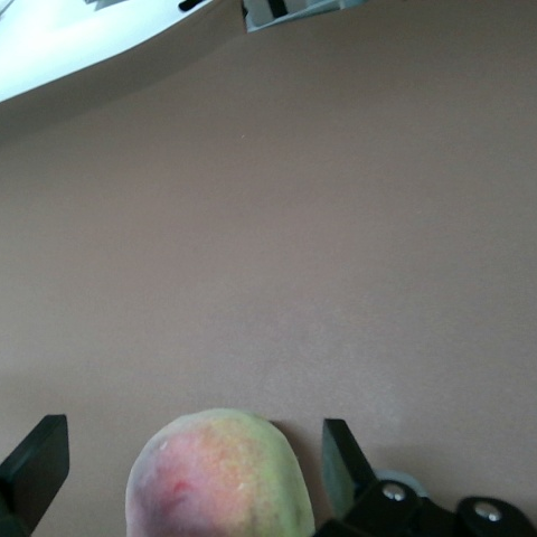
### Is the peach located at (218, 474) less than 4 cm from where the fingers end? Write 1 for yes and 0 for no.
1

